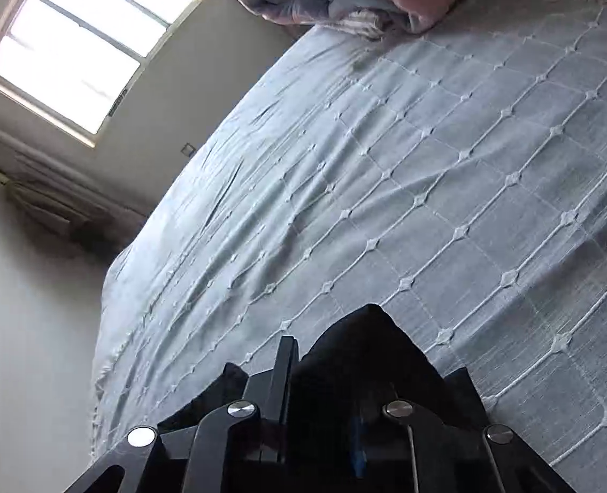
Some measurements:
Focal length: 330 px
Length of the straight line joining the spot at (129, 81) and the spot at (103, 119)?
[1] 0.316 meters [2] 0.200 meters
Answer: [1]
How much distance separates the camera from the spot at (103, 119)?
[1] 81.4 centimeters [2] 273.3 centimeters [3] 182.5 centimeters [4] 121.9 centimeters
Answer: [3]
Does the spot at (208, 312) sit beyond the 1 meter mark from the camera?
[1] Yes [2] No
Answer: [2]
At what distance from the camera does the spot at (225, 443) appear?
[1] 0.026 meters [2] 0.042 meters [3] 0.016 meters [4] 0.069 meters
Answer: [4]
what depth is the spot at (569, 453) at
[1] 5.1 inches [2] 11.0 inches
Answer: [1]
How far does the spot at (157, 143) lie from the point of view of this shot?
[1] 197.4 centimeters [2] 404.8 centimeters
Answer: [1]
